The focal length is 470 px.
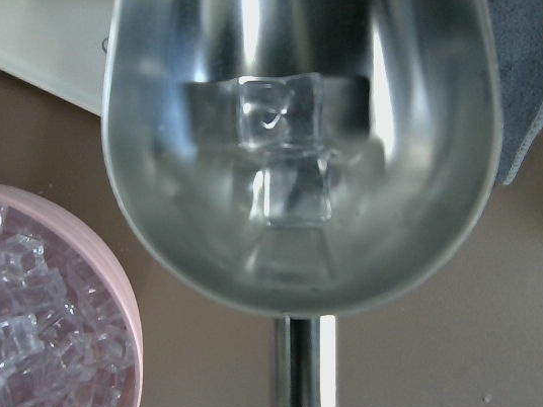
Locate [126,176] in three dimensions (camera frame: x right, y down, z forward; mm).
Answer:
(-36, -7, 115)

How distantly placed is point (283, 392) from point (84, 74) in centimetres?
26.0

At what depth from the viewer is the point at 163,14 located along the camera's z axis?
0.121 metres

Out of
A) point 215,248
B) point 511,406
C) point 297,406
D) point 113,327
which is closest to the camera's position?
point 297,406

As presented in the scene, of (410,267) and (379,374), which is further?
(379,374)

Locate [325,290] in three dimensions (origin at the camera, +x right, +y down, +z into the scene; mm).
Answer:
(14, 22, 118)

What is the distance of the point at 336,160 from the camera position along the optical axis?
0.409ft

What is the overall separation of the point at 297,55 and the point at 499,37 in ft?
0.756

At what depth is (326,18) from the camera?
12.7 cm

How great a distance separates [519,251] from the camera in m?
0.335

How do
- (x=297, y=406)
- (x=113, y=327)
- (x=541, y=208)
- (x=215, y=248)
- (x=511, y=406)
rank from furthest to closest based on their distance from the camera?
(x=511, y=406), (x=541, y=208), (x=113, y=327), (x=215, y=248), (x=297, y=406)

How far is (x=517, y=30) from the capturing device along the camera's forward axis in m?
0.301

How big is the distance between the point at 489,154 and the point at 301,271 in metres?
0.059

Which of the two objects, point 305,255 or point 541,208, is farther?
point 541,208

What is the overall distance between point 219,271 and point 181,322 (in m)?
0.229

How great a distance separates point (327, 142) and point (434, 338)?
10.65 inches

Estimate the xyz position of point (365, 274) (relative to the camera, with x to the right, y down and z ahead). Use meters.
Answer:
(0.025, 0.019, 0.123)

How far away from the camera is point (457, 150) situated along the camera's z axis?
0.123 m

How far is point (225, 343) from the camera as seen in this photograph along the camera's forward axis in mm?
337

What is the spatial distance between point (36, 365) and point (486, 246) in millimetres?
307

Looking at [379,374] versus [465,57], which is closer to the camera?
[465,57]

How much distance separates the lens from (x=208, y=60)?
0.128 meters

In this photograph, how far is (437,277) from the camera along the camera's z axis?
336mm
